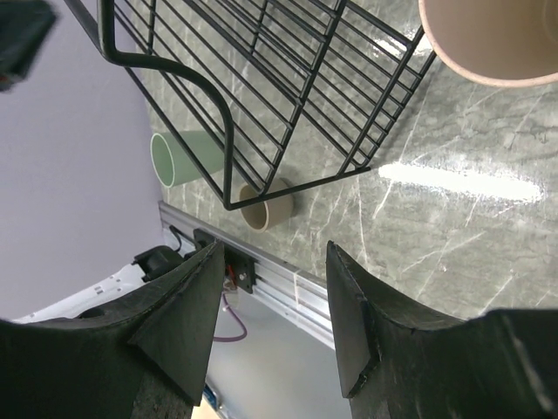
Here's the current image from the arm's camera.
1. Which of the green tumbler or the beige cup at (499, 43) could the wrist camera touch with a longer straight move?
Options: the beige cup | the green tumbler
the green tumbler
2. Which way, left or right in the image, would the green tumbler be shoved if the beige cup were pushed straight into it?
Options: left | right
left
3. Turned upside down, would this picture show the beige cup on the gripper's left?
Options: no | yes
yes
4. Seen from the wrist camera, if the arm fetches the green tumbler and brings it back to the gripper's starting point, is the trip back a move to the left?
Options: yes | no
no
